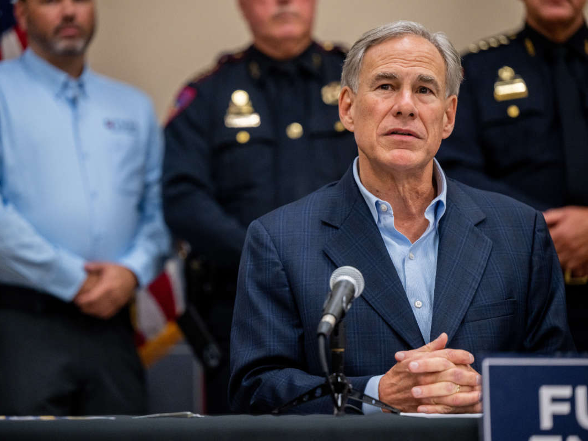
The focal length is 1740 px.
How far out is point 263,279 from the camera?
4.76 metres

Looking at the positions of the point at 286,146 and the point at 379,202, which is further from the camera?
the point at 286,146

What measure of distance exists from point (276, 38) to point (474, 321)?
305 cm

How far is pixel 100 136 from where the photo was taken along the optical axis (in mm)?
7470

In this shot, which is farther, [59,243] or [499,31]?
[499,31]

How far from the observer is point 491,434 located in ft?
10.2

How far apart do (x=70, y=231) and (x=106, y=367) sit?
0.57 meters

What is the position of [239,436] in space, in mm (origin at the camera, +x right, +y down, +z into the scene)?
(-104, 411, 3310)

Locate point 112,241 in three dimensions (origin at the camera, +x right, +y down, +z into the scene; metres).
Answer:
(-0.76, 0.09, 7.24)

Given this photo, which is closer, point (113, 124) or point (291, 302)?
point (291, 302)

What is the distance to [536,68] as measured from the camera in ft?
23.0

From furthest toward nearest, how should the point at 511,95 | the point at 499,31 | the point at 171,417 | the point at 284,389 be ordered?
1. the point at 499,31
2. the point at 511,95
3. the point at 284,389
4. the point at 171,417

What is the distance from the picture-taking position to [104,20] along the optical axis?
10038 millimetres

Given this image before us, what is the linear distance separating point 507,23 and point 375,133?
16.1 feet

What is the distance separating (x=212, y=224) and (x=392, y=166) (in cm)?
211

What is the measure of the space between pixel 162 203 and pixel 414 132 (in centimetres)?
260

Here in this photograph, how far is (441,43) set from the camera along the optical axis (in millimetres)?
5019

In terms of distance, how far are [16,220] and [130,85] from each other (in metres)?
2.44

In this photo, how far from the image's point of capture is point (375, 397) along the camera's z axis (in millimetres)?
4240

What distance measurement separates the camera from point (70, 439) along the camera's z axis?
333cm

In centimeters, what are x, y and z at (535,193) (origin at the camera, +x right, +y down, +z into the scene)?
(93, -10, 671)

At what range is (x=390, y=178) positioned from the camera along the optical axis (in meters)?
4.97

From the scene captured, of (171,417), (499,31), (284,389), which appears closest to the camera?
(171,417)
